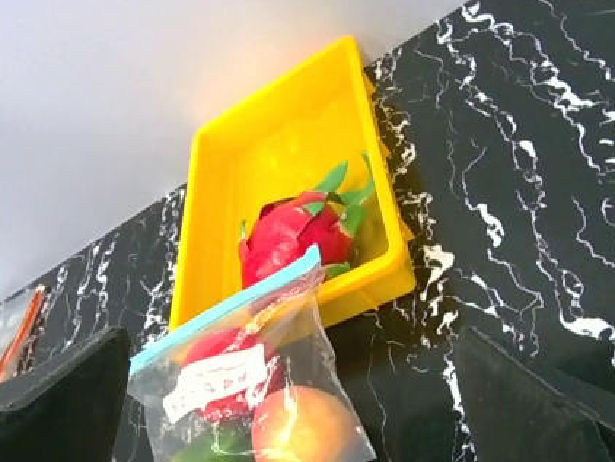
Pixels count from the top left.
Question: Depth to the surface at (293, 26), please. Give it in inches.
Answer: 28.1

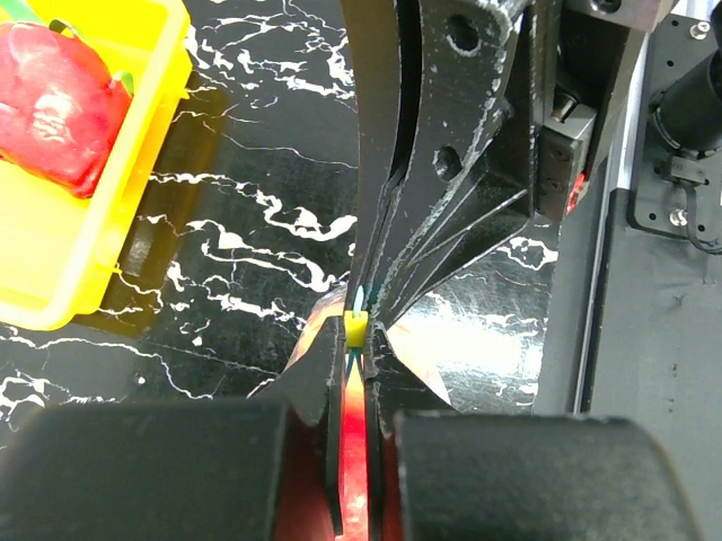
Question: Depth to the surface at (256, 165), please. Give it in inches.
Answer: 13.9

